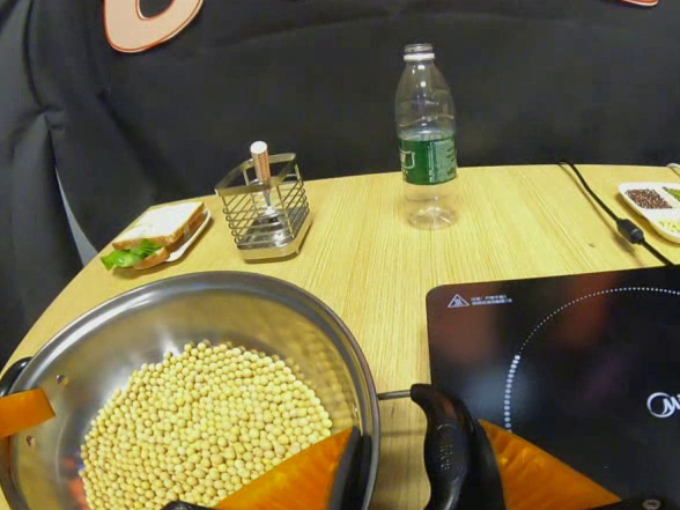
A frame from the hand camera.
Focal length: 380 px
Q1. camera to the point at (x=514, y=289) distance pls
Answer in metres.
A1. It's roughly 0.225 meters from the lens.

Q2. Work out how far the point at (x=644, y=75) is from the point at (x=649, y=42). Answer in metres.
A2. It's about 0.085 meters.

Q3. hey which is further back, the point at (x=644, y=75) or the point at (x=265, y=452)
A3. The point at (x=644, y=75).

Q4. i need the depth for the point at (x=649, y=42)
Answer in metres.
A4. Somewhere near 0.387 meters.

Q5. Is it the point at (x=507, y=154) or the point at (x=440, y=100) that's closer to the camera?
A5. Should be the point at (x=440, y=100).

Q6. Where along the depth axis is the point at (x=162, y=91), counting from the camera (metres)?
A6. Somewhere near 0.567 meters.

